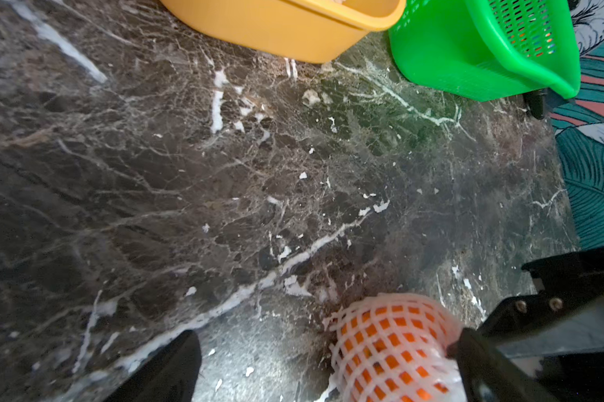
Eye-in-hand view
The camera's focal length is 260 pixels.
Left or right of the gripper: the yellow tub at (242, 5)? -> left
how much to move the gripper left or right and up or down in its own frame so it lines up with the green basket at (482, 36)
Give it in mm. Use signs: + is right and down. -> [107, -96]
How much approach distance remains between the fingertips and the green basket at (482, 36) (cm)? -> 14.3
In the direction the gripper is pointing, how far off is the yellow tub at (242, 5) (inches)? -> 3.6
